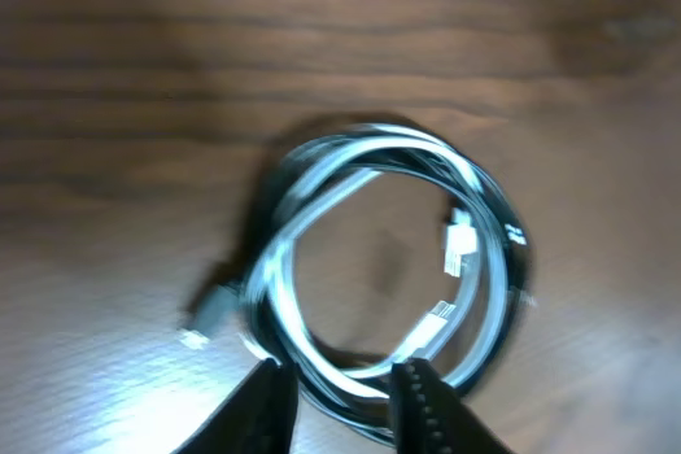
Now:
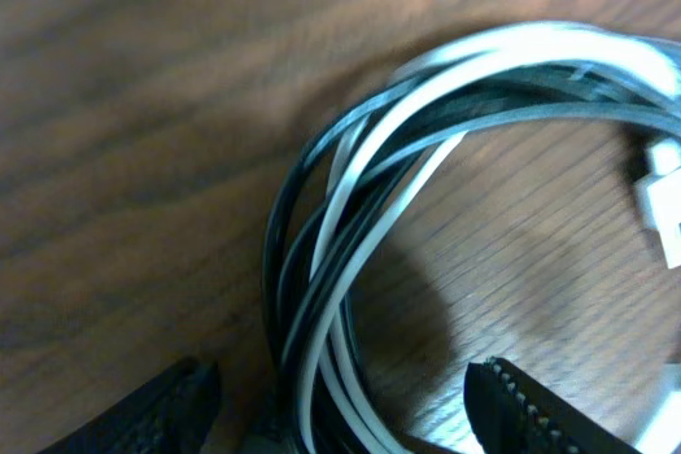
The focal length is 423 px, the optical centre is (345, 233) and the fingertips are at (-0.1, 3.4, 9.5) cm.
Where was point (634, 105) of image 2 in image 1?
[457, 188]
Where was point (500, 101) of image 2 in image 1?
[400, 160]
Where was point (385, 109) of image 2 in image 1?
[347, 143]
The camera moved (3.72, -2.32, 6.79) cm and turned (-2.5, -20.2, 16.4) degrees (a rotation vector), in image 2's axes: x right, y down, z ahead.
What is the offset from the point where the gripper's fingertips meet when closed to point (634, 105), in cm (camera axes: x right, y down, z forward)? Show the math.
Same point in image 1: (457, 188)
Lens distortion: small, but the parallax is too slight for a reliable depth
Depth by eye ≈ 10.5 cm
Right of the camera = (x - centre x) · depth / focal length = (634 - 345) · 10.5 / 423 = 7.2 cm
Down from the camera = (y - centre y) · depth / focal length = (105 - 233) · 10.5 / 423 = -3.2 cm
From the fingertips = (right, down, depth) - fingertips = (7.2, -3.2, 10.5) - (-0.1, 3.4, 9.5) = (7.3, -6.6, 1.0) cm
Between the fingers? no
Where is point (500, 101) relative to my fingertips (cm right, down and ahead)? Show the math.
Same point in image 1: (400, 160)
Lens distortion: small, but the parallax is too slight for a reliable depth
Depth by eye ≈ 10.3 cm
Right of the camera = (x - centre x) · depth / focal length = (500 - 345) · 10.3 / 423 = 3.8 cm
Down from the camera = (y - centre y) · depth / focal length = (101 - 233) · 10.3 / 423 = -3.2 cm
From the fingertips = (right, down, depth) - fingertips = (3.8, -3.2, 10.3) - (-0.1, 3.4, 9.5) = (3.9, -6.6, 0.8) cm
Between the fingers? no
